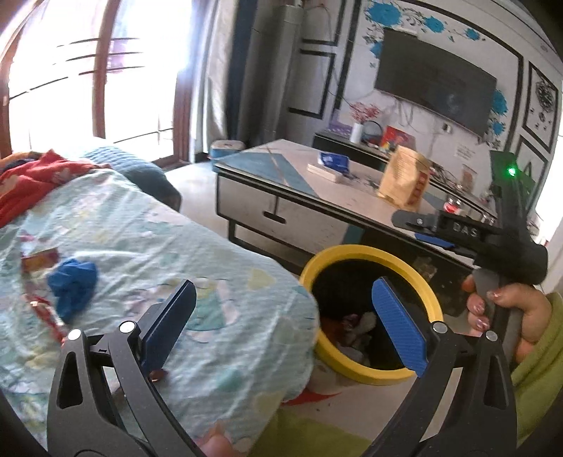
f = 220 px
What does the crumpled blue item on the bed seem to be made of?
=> It seems to be made of fabric.
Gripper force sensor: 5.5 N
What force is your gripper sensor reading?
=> 5.5 N
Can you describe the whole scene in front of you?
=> I see a bright bedroom with a bed covered by a patterned sheet, with a few crumpled cloths lying on it. Beside it are a round open container with cloth items inside and a long table with several things on top, with a screen on the wall behind. My dark gripper jaws are at the bottom, and a person's hand holds a black device on the right.
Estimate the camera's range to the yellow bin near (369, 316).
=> 16.9 in
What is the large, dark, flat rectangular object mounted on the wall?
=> A television
